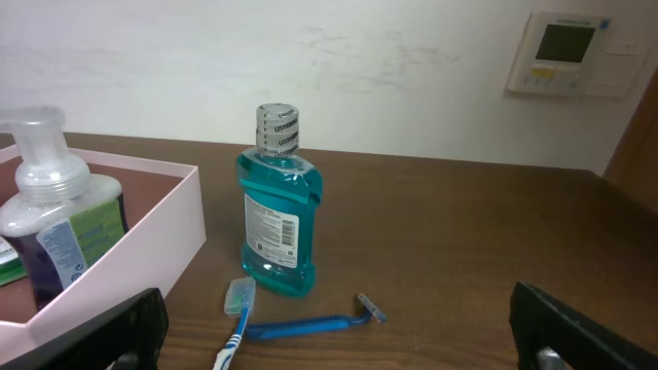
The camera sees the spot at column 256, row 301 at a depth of 0.307 m.
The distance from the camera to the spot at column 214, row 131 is 0.611 m.
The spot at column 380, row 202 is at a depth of 0.483 m.
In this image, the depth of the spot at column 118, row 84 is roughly 0.566 m.
